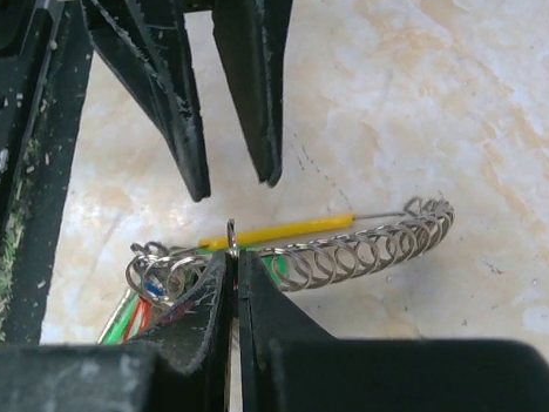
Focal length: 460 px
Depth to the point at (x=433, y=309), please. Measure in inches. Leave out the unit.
9.0

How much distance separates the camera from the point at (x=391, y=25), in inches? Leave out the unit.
12.4

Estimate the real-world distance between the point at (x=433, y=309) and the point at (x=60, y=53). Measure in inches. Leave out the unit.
12.0

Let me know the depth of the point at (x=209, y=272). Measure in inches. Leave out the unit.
4.7

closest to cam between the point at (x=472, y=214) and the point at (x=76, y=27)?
point at (x=472, y=214)

